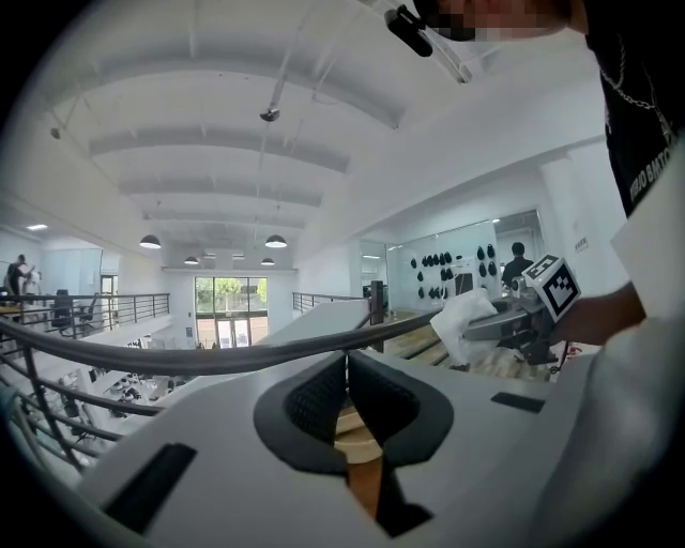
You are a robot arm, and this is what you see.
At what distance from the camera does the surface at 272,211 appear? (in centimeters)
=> Roughly 434.2cm
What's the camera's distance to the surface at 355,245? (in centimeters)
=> Roughly 346.0cm
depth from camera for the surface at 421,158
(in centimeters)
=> Roughly 160.3cm
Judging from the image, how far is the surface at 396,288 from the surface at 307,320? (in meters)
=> Roughly 2.914m
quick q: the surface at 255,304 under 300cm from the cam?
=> No
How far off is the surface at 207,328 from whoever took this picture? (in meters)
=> Roughly 5.198m
